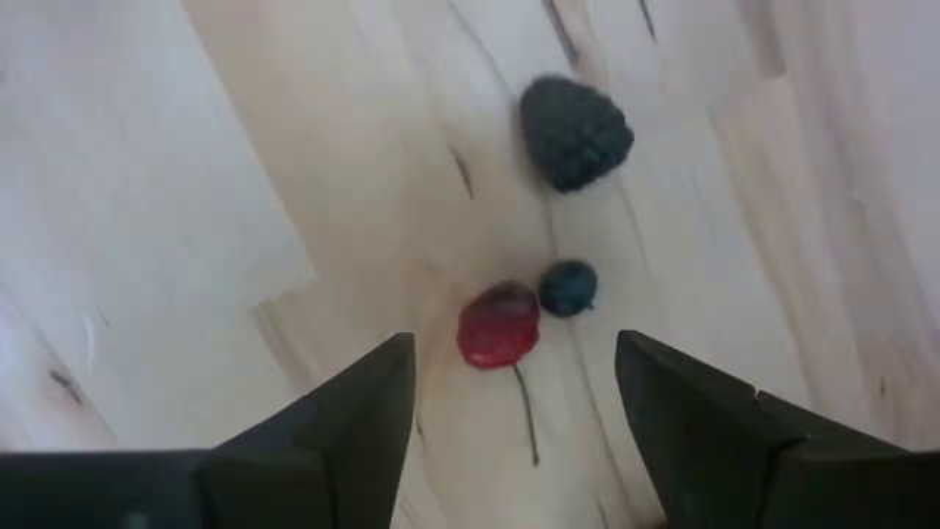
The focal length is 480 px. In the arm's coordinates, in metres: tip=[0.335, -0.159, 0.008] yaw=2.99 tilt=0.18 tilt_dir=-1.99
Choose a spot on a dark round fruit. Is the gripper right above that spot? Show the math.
Dark round fruit: pixel (576, 131)
Where the gripper would land: (511, 333)
Offset right in the picture: about 0.013 m
Offset up in the picture: about 0.048 m
Picture right, in the arm's axes = (cos(yaw), sin(yaw)) = (cos(2.99), sin(2.99)) = (-0.989, 0.151)
Picture up, in the arm's axes = (-sin(yaw), cos(yaw)) = (-0.151, -0.989)
Move = offset right * picture right + offset up * picture up = 0.013 * (-0.989, 0.151) + 0.048 * (-0.151, -0.989) = (-0.020, -0.046) m
New position = tip + move = (0.335, -0.159) + (-0.020, -0.046) = (0.315, -0.205) m
Distance to move = sqrt((-0.020)^2 + (-0.046)^2) = 0.050 m
Lined up (within 0.02 m)? 0.050 >= 0.02, so no
